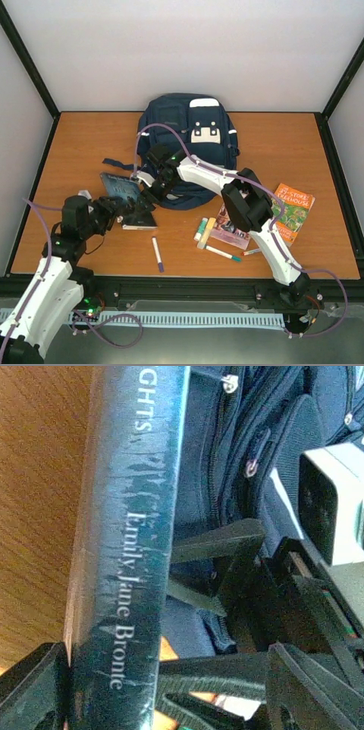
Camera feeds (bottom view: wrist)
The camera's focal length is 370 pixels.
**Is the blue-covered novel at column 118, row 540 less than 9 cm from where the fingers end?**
Yes.

